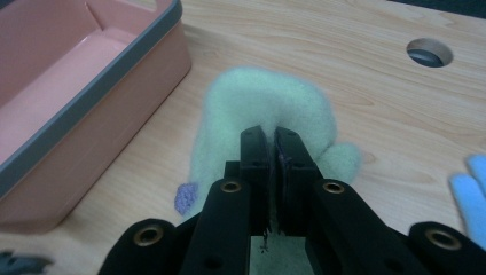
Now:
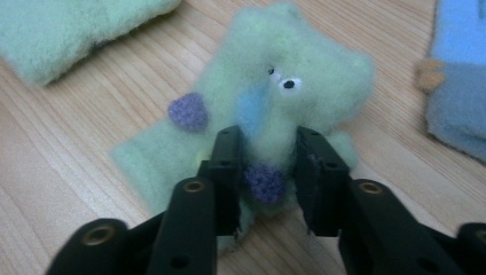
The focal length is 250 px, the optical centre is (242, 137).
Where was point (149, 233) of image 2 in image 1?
on the gripper
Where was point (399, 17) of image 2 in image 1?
[432, 206]
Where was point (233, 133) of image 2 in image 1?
on the gripper
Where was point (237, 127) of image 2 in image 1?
moved
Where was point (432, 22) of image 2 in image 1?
[455, 203]
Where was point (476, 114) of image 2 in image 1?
out of view
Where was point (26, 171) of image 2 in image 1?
out of view
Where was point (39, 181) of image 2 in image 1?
out of view
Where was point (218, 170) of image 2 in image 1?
on the gripper
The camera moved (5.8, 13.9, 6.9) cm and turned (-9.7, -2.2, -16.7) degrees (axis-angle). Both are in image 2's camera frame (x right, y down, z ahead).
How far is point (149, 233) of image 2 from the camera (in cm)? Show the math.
Same point in image 1: it moves with the camera, so can't triangulate
Depth ≈ 6.2 cm
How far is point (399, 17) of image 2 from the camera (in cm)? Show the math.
Same point in image 1: (432, 206)
Lens distortion: small
With the camera's turn undone = (432, 206) rotated by (9.7, 2.2, 16.7) degrees = (416, 215)
Shift in y = 215 - 17 = 198 px
Pixels from centre = 215 - 137 = 78 px
Depth = (focal length * move down - pixels from centre * move ahead) / shift = (250 * 13.9 - 78 * 6.9) / 198 = (3475 - 538.2) / 198 = 2936.8 / 198 = 14.8 cm
